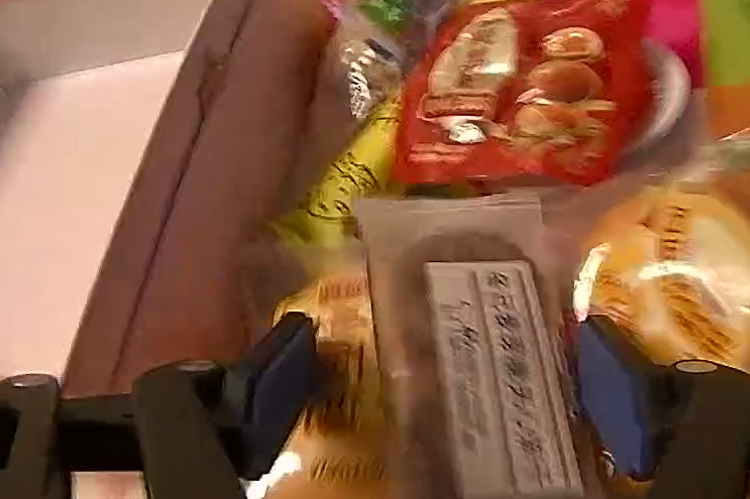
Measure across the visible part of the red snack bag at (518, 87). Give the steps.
Real size ≈ 7.6 cm
Edge pixels: (405, 92), (655, 83)
Size in pixels = √((655 − 405)² + (92 − 83)²) = 250 px
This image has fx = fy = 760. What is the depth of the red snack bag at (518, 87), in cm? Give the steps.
Depth = focal length × real size ÷ size in pixels = 760 × 7.6 ÷ 250 = 23.1 cm
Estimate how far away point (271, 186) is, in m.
0.233
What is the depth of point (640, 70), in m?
0.217
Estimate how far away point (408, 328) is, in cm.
15.9
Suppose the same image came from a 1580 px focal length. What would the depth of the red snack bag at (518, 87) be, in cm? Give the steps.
Depth = focal length × real size ÷ size in pixels = 1580 × 7.6 ÷ 250 = 48.0 cm
